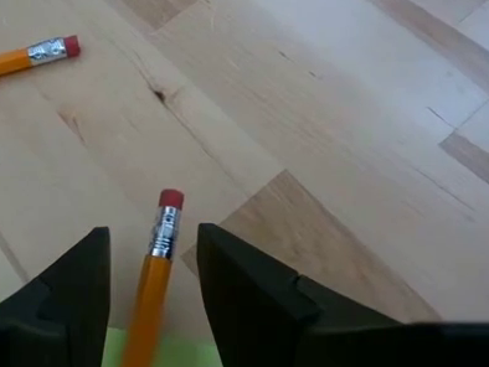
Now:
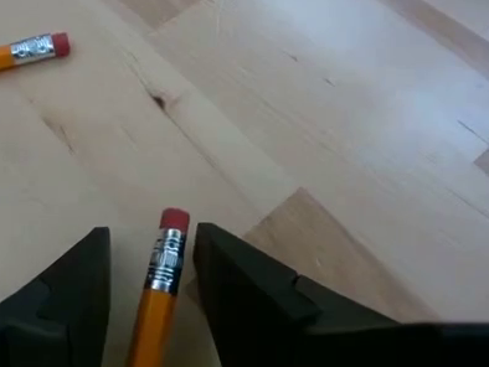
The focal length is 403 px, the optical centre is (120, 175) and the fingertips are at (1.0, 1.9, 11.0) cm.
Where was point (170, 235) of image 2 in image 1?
[167, 211]
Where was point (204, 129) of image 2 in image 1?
[199, 120]
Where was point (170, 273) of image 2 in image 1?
[167, 242]
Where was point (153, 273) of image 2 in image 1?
[153, 243]
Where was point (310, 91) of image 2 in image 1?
[297, 83]
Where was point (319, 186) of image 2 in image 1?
[301, 168]
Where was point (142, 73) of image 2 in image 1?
[144, 70]
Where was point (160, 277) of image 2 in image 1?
[159, 246]
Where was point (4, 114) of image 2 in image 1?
[24, 110]
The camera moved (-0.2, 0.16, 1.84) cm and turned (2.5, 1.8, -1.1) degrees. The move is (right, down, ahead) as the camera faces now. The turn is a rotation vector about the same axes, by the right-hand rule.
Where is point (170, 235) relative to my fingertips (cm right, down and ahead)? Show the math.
Match in image 1: (167, 211)
Lens distortion: small
Without the rotation = (167, 211) rotated by (-2.5, -1.8, 1.1) degrees = (154, 229)
Parallax in x = 154 − 170 = -16 px
Pixels from centre = 154 − 120 = 34 px
Depth = (focal length × move right − pixels from centre × move ahead) / parallax = (403 × (-0.2) − 34 × 1.84) / (-16) = (-80.6 − 62.56) / (-16) = -143.16 / (-16) = 8.9 cm
Right of the camera = (x − centre x) × depth / focal length = (170 − 120) × 8.9 / 403 = 1.1 cm
Down from the camera = (y − centre y) × depth / focal length = (235 − 175) × 8.9 / 403 = 1.3 cm
From the fingertips = (right, down, depth) − fingertips = (1.1, 1.3, 8.9) − (1.0, 1.9, 11.0) = (0.1, -0.6, -2.1) cm
Between the fingers? maybe
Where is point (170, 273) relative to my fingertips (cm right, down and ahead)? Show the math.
Match in image 1: (167, 242)
Lens distortion: small
Without the rotation = (167, 242) rotated by (-2.5, -1.8, 1.1) degrees = (153, 261)
Parallax in x = 153 − 170 = -17 px
Pixels from centre = 153 − 120 = 33 px
Depth = (focal length × move right − pixels from centre × move ahead) / parallax = (403 × (-0.2) − 33 × 1.84) / (-17) = (-80.6 − 60.72) / (-17) = -141.32 / (-17) = 8.3 cm
Right of the camera = (x − centre x) × depth / focal length = (170 − 120) × 8.3 / 403 = 1.0 cm
Down from the camera = (y − centre y) × depth / focal length = (273 − 175) × 8.3 / 403 = 2.0 cm
From the fingertips = (right, down, depth) − fingertips = (1.0, 2.0, 8.3) − (1.0, 1.9, 11.0) = (0.0, 0.1, -2.7) cm
Between the fingers? maybe
